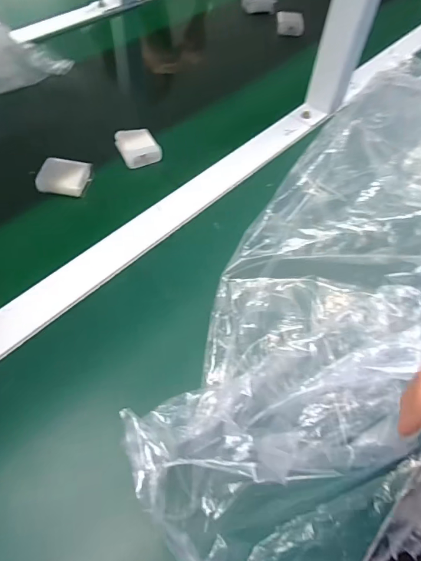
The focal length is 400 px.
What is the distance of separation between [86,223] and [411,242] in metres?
0.354

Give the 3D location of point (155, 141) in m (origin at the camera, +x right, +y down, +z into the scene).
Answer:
(-0.067, -0.170, 0.491)

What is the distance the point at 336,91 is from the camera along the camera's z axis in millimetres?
536

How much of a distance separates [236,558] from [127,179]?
387 mm

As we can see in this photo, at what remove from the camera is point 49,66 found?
58.4 centimetres

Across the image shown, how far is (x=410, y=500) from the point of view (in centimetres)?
29.7

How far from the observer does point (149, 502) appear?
21.3cm

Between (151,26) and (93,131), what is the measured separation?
75.5cm

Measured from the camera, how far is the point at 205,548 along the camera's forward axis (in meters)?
0.242

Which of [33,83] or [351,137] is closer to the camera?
[351,137]

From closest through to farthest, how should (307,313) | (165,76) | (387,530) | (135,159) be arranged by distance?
(387,530) → (307,313) → (135,159) → (165,76)

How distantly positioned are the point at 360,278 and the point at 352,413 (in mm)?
136

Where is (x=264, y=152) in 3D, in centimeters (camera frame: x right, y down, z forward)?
(7.1, -16.7, 52.5)

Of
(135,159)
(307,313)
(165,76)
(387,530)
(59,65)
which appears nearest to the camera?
(387,530)

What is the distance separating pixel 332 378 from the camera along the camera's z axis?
0.304m

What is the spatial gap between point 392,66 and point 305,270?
43.6cm

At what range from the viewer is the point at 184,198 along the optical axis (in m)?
0.508

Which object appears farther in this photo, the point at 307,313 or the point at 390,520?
the point at 307,313

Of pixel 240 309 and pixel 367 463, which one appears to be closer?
pixel 367 463

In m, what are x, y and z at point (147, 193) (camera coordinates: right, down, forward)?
(-0.074, -0.101, 0.468)

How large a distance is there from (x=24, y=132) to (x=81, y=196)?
0.226 m

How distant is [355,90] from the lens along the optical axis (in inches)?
23.87

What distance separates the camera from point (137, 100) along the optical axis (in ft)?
2.798
